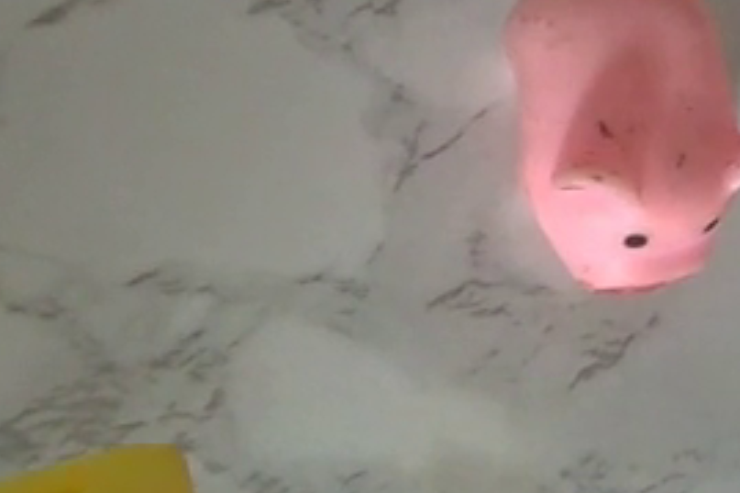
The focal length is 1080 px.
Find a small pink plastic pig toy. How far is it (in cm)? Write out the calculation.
Pixel: (634, 150)
Edges: (521, 174), (722, 49)
Apparent span = sqrt((722 - 521)^2 + (174 - 49)^2) = 237 px
True span ≈ 3.2 cm
Distance from the camera = focal length * true span / apparent span = 1080 * 3.2 / 237 = 14.6 cm
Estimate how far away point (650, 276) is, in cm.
14.6
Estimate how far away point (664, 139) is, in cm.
13.8
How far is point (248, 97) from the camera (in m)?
0.15
